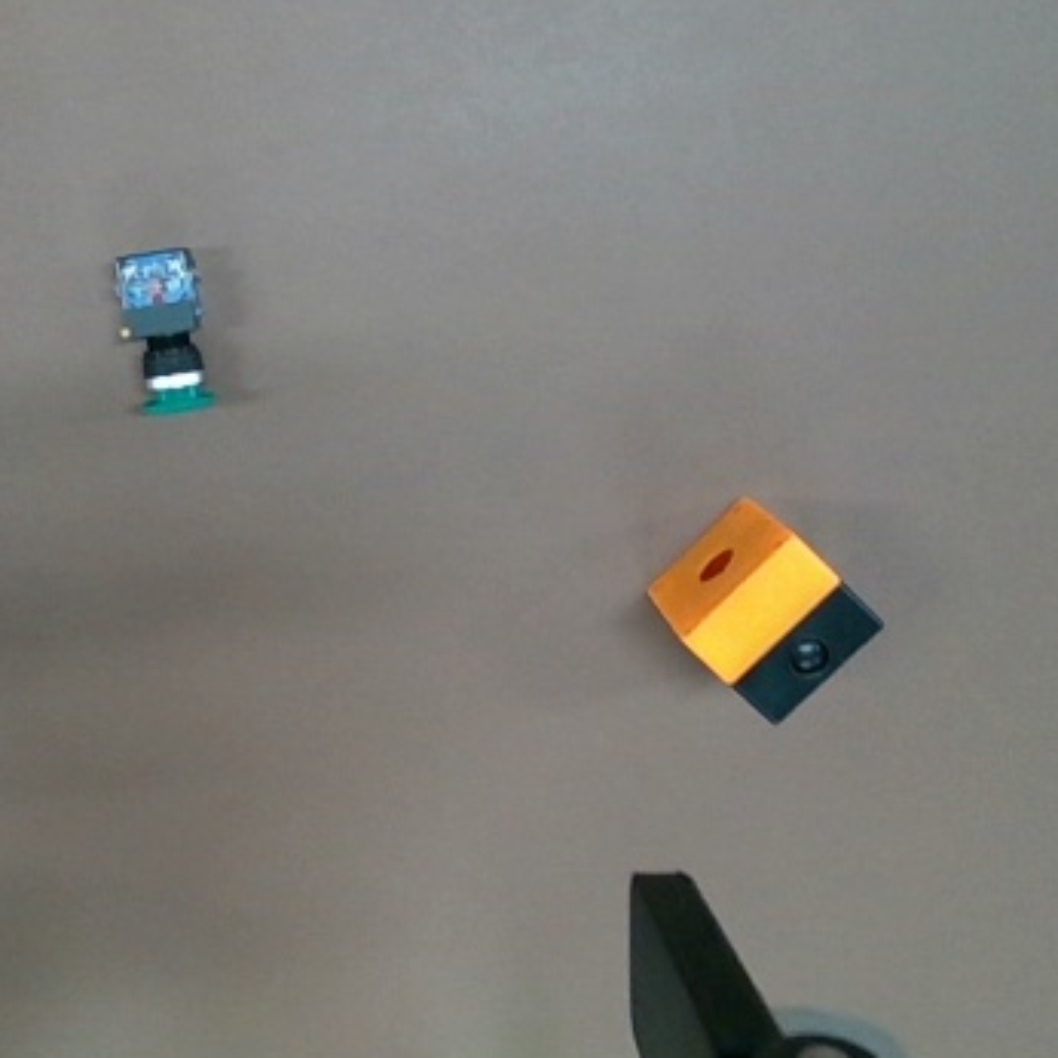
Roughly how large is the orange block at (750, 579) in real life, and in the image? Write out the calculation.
True size ≈ 7.0 cm
Endpoints: (685, 643), (795, 537)
Apparent size = √((795 - 685)² + (643 - 537)²) = 153 px
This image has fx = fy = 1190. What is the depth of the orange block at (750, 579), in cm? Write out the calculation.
Distance = focal length · true size / apparent size = 1190 · 7.0 / 153 = 54.4 cm
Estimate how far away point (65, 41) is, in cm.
56.1
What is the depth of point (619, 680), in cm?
63.5
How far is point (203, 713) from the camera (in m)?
0.639
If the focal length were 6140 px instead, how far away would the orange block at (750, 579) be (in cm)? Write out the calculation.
Distance = focal length · true size / apparent size = 6140 · 7.0 / 153 = 280.9 cm
